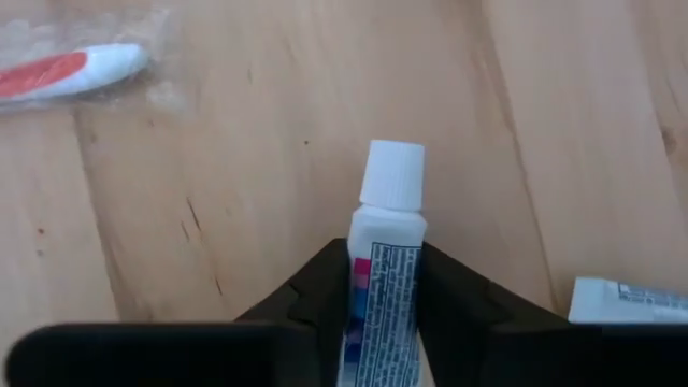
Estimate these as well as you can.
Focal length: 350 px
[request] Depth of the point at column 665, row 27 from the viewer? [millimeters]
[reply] 111 mm
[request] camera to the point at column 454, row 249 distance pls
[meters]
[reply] 0.110 m
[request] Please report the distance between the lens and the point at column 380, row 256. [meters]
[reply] 0.087 m
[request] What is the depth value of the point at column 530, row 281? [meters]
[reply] 0.110 m
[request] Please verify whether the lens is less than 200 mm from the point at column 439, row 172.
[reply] Yes
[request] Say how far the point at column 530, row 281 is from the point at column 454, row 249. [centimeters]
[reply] 2.6 cm
